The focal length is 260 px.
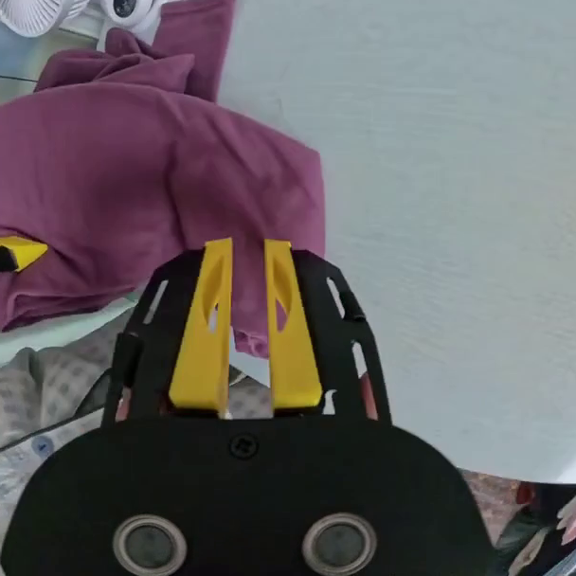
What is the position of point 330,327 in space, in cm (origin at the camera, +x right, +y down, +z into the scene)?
(1.3, 1.2, 8.2)

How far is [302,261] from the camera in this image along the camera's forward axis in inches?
4.08

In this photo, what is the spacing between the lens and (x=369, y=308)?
197mm

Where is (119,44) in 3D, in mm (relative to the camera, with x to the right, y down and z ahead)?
(-180, -265, 167)

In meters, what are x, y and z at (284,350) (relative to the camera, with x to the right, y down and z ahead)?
(-0.001, 0.018, 0.075)

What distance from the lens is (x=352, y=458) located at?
0.050 metres

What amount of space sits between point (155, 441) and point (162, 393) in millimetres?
16

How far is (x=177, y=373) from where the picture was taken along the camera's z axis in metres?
0.066

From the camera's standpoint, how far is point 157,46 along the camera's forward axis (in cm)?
18.1

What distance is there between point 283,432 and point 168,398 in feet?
0.102

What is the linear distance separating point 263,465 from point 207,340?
39 mm

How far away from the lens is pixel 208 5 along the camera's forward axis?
0.144m

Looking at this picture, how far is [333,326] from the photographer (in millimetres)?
82

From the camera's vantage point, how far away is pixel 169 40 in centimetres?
17.3

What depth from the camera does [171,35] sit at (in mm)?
171
